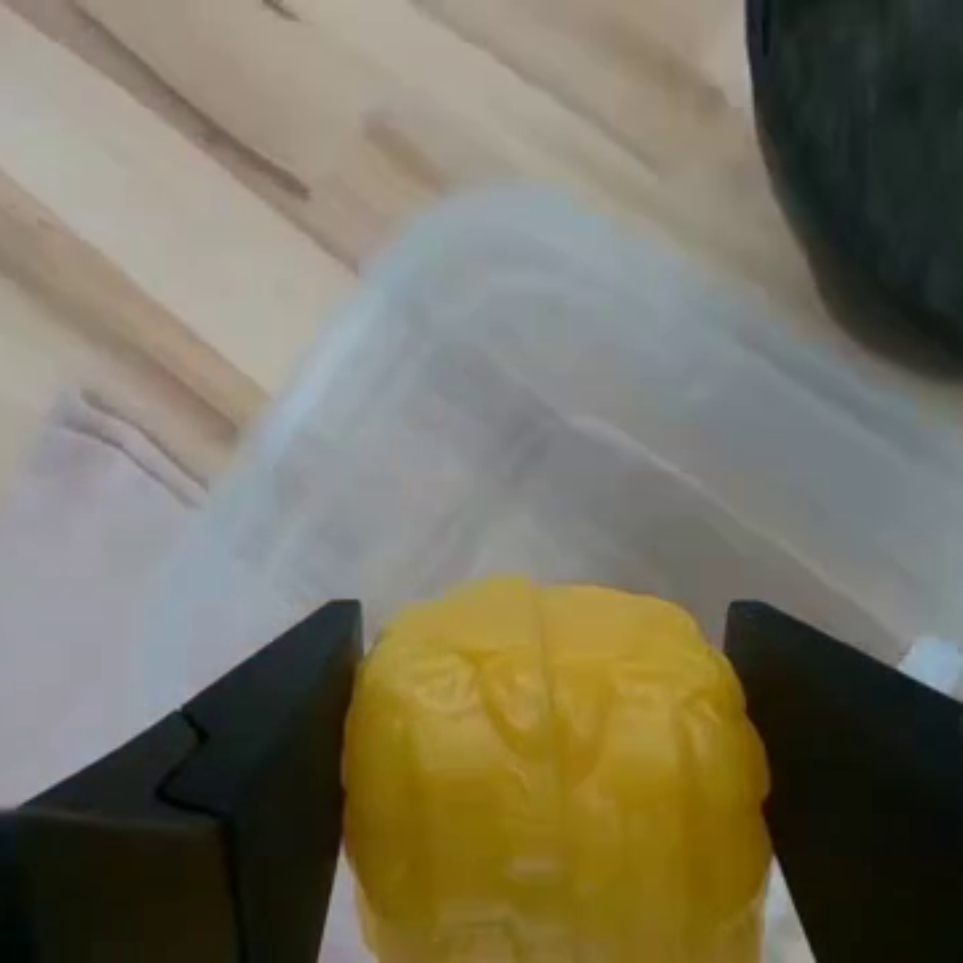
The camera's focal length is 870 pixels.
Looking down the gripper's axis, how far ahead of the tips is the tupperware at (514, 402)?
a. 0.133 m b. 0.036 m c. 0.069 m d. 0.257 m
a.

